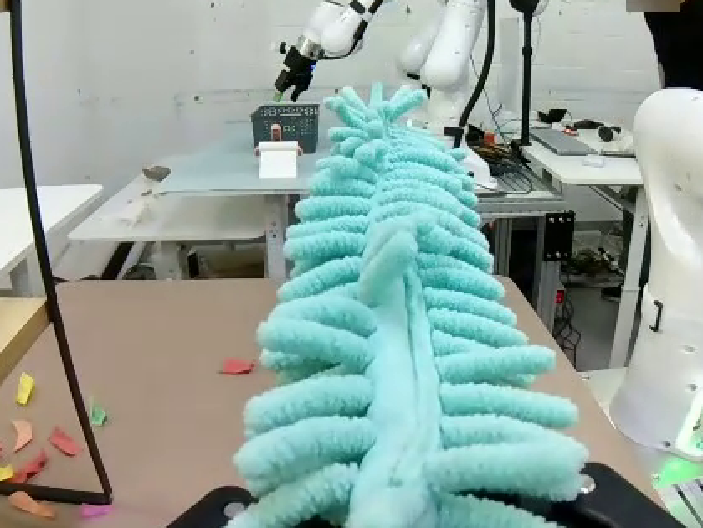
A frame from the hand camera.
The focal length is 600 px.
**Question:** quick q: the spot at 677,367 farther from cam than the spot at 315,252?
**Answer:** Yep.

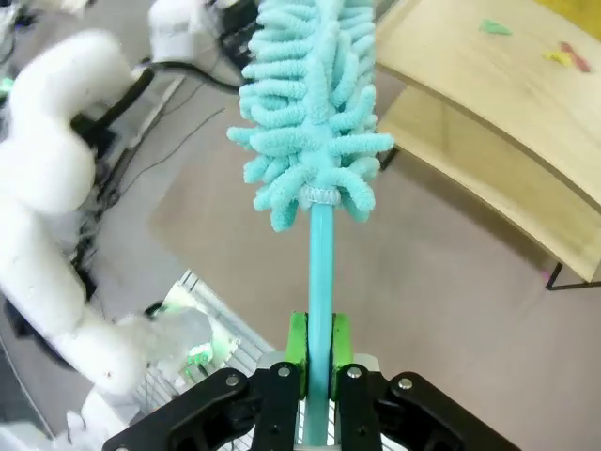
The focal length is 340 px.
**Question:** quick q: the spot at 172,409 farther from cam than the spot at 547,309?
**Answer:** Nope.

